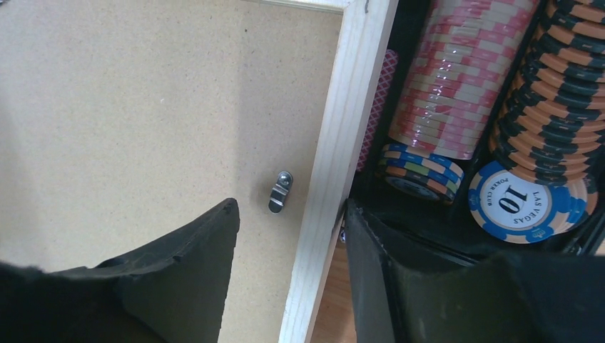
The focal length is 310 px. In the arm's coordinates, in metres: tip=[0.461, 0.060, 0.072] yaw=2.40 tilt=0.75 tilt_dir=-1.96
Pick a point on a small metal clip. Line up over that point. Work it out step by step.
Small metal clip: pixel (282, 186)
Spot straight below the gripper: (297, 198)
Error right in the picture: about -0.007 m
Error up in the picture: about 0.007 m
Picture right, in the arm's axes = (cos(yaw), sin(yaw)) = (cos(2.40), sin(2.40)) = (-0.737, 0.675)
Picture up, in the arm's axes = (-sin(yaw), cos(yaw)) = (-0.675, -0.737)
Move = error right * picture right + error up * picture up = -0.007 * (-0.737, 0.675) + 0.007 * (-0.675, -0.737) = (0.000, -0.010) m
Goal = tip + move = (0.461, 0.060) + (0.000, -0.010) = (0.461, 0.050) m
Length of the move = sqrt(0.000^2 + (-0.010)^2) = 0.010 m
Lined up before the move (within 0.02 m)? 0.010 < 0.02, so yes
